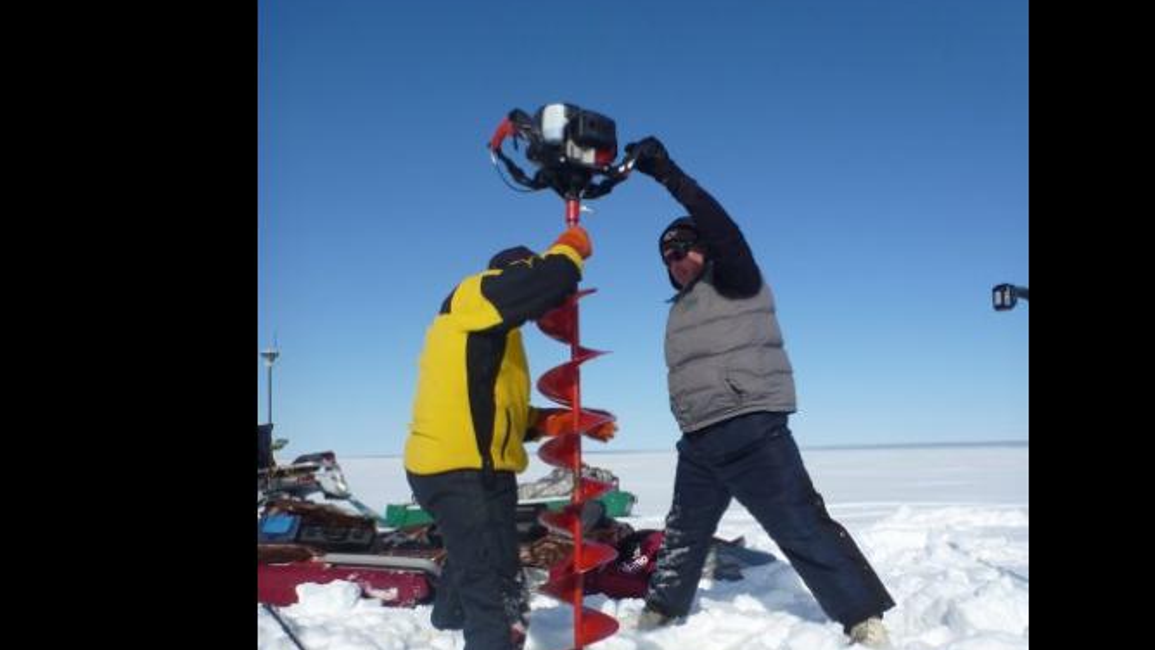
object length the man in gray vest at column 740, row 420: 2.2 m
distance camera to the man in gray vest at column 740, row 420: 3.6 m
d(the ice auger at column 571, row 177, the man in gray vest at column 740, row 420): 1.2 m
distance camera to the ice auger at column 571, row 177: 3.2 m
